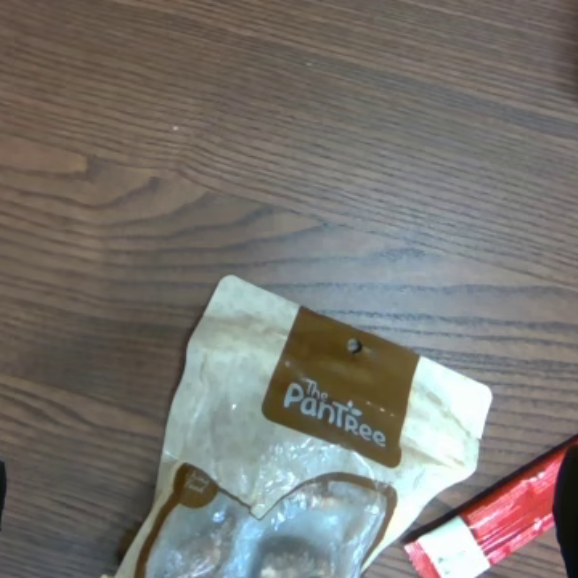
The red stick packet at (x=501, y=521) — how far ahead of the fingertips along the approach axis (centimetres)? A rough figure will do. 12 cm.
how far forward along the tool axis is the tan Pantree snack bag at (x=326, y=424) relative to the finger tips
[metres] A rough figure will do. 0.12 m.
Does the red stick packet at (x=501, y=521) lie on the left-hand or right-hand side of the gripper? Right.
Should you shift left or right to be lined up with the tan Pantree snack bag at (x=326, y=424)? Right.
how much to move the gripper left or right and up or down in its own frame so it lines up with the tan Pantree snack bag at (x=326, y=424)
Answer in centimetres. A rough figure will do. Right by 3 cm, down by 9 cm.
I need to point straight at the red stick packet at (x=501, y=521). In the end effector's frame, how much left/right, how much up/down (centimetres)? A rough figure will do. Right by 12 cm, down by 15 cm.
